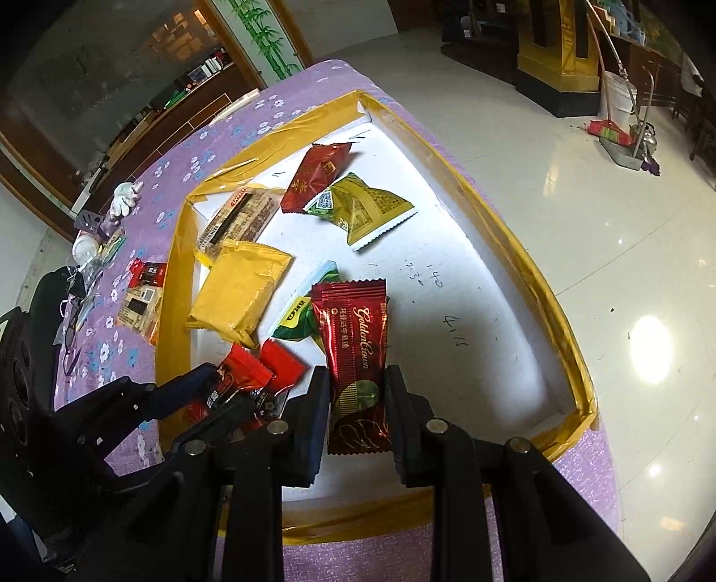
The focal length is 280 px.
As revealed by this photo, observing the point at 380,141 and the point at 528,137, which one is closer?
the point at 380,141

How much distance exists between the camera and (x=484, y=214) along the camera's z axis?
11.9 centimetres

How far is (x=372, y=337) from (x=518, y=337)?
7.6 centimetres

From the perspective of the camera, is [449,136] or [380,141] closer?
[380,141]

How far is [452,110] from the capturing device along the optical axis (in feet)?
4.676

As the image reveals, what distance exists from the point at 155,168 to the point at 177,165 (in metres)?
0.139

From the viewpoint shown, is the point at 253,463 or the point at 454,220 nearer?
the point at 253,463

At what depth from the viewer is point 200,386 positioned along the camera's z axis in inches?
5.77

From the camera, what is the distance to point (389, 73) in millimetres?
1949

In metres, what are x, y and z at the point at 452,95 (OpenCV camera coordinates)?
(0.701, -1.506, 1.507)

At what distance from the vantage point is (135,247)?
0.363 metres

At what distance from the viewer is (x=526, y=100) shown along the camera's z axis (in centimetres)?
128.4

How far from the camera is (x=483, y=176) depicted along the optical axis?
44.76 inches

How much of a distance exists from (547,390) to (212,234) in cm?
28.8

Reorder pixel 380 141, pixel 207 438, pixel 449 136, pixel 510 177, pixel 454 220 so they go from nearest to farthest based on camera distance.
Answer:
pixel 207 438, pixel 454 220, pixel 380 141, pixel 510 177, pixel 449 136

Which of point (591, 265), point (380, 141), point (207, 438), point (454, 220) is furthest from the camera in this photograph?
point (591, 265)

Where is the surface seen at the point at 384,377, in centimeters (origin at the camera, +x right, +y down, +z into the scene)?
(1.2, 3.4, 11.9)

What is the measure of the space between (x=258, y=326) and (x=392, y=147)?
190mm

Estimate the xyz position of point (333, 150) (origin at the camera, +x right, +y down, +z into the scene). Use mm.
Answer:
(-19, -124, 202)

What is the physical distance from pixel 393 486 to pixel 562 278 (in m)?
1.069

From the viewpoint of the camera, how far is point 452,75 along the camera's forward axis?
1655mm

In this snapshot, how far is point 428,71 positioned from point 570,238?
2.061 metres

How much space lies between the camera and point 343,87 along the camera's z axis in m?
0.346
